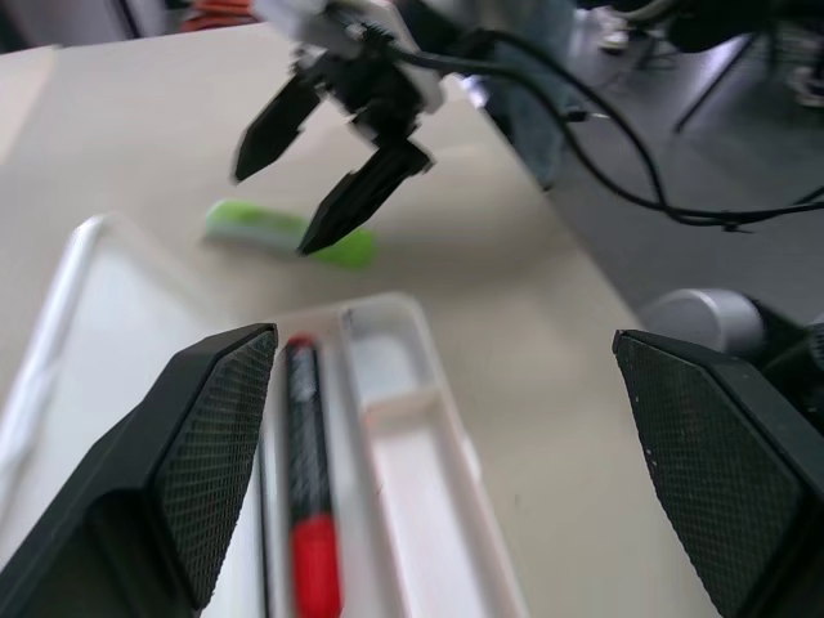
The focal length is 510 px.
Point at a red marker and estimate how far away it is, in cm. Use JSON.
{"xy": [313, 540], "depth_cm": 19.5}
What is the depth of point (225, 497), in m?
0.07
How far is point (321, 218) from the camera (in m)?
0.28
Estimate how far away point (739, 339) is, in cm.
39.3
